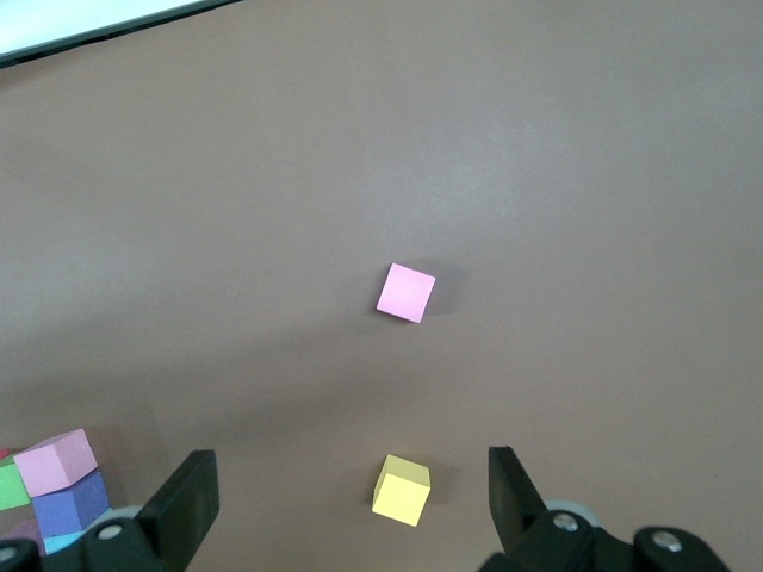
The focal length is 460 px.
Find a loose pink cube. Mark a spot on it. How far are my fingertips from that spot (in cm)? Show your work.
Where the fingertips would meet: at (354, 455), depth ~ 16.4 cm
Loose pink cube: at (407, 291), depth ~ 59.2 cm
Forward = object depth - fingertip depth = 59.2 - 16.4 = 42.8 cm
Right of the fingertips ~ 4.0 cm
Down from the fingertips ~ -5.5 cm
Distance = sqrt(forward**2 + right**2 + down**2) = sqrt(42.8**2 + 4.0**2 + (-5.5)**2) = 43.3 cm
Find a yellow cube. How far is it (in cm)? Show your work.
Pixel: (403, 491)
Edges: (391, 519), (412, 462)
Apparent size = sqrt((412 - 391)**2 + (519 - 462)**2) = 61 px
True size ~ 8.0 cm
Distance = focal length * true size / apparent size = 460 * 8.0 / 61 = 60.3 cm
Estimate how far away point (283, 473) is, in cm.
67.9
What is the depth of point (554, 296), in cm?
64.4
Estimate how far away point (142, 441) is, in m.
0.681
